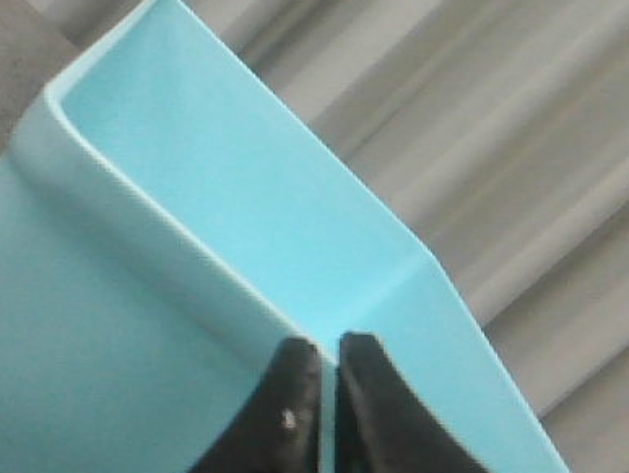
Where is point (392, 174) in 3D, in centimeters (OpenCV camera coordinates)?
(7.0, -5.6, 71.8)

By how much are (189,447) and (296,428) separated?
115 mm

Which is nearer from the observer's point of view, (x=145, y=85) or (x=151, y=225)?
(x=151, y=225)

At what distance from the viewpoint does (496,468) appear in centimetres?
34.6

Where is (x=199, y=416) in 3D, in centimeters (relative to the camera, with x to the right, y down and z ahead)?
(-2.7, 4.2, 18.9)

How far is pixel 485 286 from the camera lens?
0.759 m

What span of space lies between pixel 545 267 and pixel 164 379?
24.92 inches

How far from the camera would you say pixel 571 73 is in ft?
2.308

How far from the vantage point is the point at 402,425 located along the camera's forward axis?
0.282ft

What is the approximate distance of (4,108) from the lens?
16.51 inches

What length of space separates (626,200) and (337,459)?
0.708 meters

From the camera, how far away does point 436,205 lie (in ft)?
2.419

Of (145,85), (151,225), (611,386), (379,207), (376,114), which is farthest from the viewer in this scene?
(611,386)

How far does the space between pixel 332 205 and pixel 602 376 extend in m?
0.430

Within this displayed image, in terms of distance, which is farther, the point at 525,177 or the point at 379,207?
the point at 525,177

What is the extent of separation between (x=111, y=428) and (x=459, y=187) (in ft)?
1.901

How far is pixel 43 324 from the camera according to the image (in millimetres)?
176

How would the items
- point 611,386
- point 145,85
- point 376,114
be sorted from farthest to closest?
point 611,386
point 376,114
point 145,85

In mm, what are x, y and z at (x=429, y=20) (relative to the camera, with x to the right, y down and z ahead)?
(98, -183, 670)

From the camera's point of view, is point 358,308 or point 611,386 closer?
point 358,308

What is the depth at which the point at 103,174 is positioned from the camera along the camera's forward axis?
16.2 cm

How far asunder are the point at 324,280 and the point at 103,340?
0.354 m

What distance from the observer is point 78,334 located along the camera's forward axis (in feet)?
0.582
